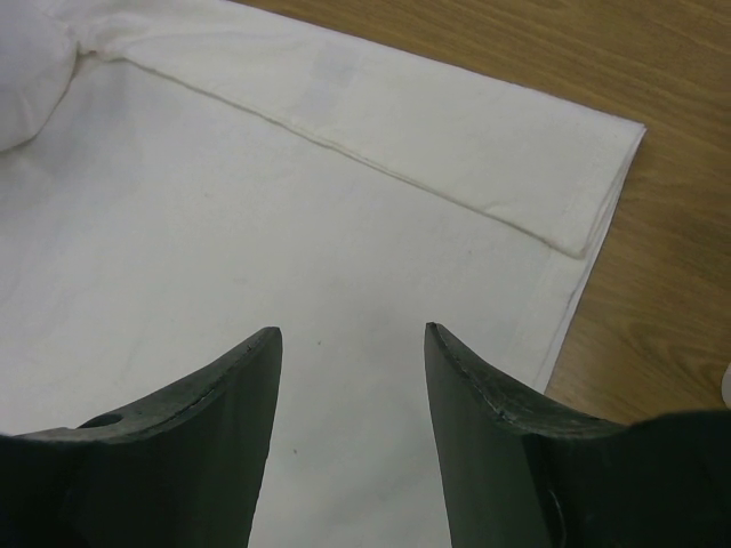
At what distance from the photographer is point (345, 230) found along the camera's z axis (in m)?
0.290

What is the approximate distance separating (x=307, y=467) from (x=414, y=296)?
4.74 inches

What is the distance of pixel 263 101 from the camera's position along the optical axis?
317 mm

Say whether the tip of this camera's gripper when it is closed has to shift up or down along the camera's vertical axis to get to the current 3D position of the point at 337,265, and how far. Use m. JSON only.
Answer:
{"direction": "up", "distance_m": 0.027}

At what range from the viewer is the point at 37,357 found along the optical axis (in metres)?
0.317

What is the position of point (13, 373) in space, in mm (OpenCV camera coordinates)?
(-253, 69, 319)

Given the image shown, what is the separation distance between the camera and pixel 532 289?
0.856 ft

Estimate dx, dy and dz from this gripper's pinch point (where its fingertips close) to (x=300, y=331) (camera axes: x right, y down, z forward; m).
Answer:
(-0.037, 0.015, 0.135)

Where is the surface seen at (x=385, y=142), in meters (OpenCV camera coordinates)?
(0.012, -0.088, 0.293)

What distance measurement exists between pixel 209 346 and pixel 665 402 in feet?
0.881

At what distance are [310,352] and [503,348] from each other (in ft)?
0.379

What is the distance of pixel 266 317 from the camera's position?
0.290 metres

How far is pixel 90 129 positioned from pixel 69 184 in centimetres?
4.6

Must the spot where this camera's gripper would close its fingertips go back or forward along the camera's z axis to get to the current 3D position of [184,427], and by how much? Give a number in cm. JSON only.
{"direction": "back", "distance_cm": 7.8}

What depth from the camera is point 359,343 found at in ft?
0.903

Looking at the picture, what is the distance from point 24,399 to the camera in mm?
313

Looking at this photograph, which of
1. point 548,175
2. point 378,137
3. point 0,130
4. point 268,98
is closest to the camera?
point 548,175

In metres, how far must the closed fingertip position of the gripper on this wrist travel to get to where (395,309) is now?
0.127

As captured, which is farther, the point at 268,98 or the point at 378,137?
the point at 268,98

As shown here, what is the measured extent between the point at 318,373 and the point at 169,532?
0.685 ft

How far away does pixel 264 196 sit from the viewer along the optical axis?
305mm

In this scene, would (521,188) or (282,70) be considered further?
(282,70)

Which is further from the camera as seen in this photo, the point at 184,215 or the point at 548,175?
the point at 184,215

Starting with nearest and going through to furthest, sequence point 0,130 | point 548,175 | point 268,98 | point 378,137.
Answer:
point 548,175
point 378,137
point 268,98
point 0,130

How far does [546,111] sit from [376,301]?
0.155 metres

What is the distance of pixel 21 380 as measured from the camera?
1.039ft

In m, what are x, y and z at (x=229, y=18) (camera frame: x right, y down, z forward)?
(-0.104, -0.194, 0.335)
